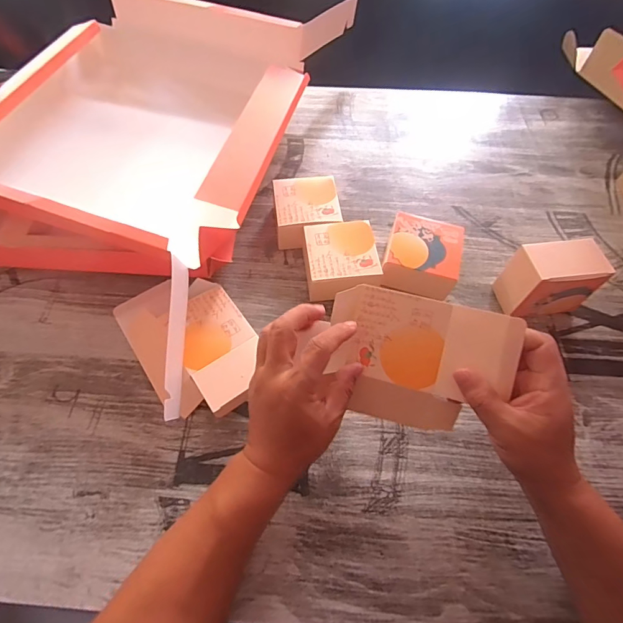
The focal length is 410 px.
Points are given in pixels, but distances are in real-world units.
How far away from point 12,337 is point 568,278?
0.64 metres

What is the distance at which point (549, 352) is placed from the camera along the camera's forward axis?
35.0cm

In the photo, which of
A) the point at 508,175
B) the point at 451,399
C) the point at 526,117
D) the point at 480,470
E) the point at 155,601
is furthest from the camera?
the point at 526,117

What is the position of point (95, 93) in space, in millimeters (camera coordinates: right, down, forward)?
(-368, -372, 652)

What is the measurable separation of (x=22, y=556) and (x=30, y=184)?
17.63 inches

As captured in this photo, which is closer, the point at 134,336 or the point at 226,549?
the point at 226,549

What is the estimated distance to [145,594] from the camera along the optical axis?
31.4 cm

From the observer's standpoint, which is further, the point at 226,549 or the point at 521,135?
the point at 521,135

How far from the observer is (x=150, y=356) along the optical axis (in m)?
0.47

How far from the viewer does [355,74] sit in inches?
46.30

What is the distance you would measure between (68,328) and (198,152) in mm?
295

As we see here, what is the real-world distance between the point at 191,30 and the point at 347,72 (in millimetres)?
648

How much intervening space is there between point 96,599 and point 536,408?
0.41 meters

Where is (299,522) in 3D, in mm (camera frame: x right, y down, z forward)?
(-12, 201, 410)

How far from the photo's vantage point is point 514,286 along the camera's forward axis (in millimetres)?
501

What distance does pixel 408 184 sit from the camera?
63.4 centimetres

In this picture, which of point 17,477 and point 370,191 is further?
point 370,191

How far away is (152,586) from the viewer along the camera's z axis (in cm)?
31.7

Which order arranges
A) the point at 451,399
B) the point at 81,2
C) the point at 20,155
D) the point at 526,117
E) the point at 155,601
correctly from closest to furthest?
the point at 155,601 < the point at 451,399 < the point at 20,155 < the point at 526,117 < the point at 81,2

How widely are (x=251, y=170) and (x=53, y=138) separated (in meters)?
0.33

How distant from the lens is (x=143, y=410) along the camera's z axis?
17.84 inches

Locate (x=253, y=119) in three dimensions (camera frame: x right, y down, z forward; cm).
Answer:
(-8.2, -27.3, 55.7)

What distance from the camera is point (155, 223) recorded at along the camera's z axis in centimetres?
45.3
